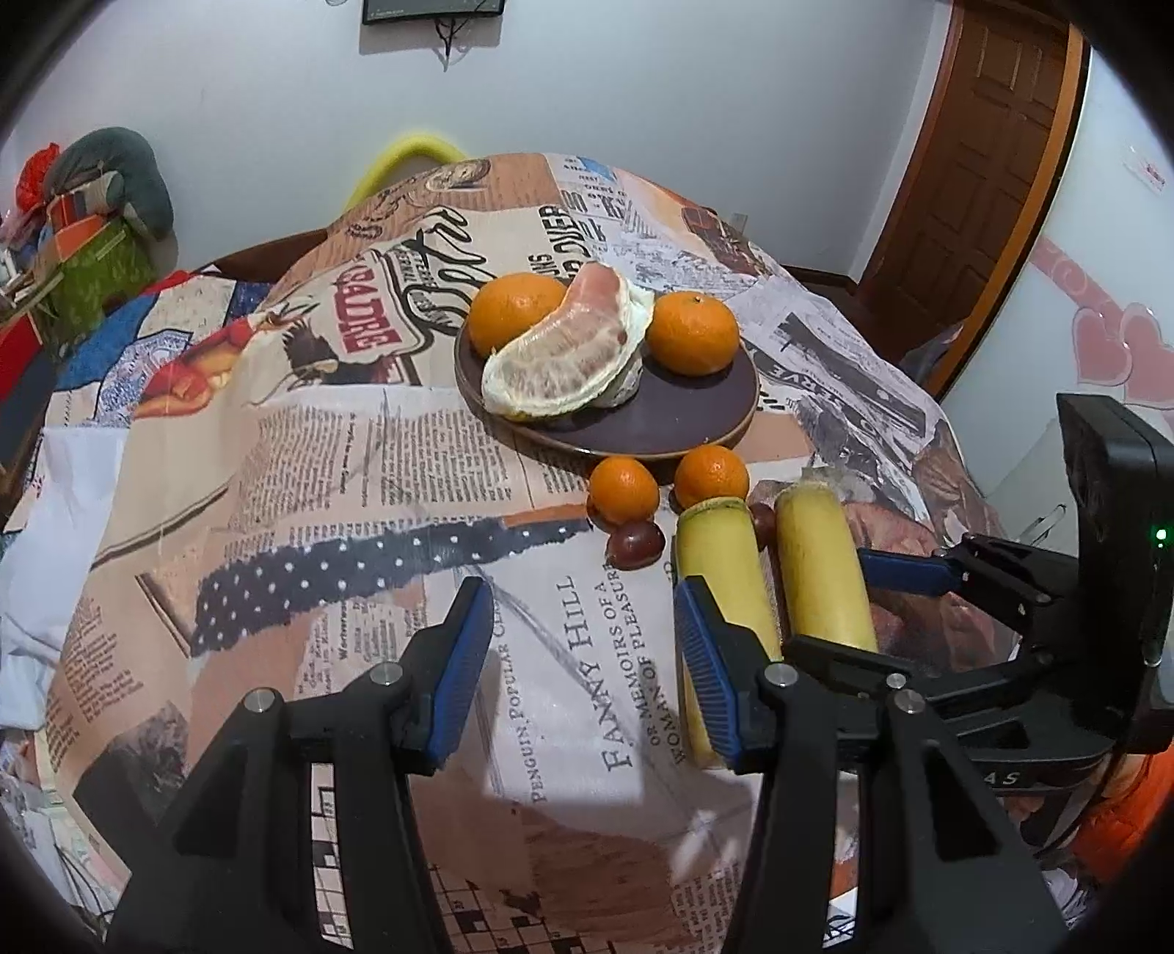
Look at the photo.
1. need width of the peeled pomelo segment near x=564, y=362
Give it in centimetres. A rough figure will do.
5 centimetres.
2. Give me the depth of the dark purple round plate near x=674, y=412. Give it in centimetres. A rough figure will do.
26 centimetres.
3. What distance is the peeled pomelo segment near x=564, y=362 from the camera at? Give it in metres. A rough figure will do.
0.23 metres.
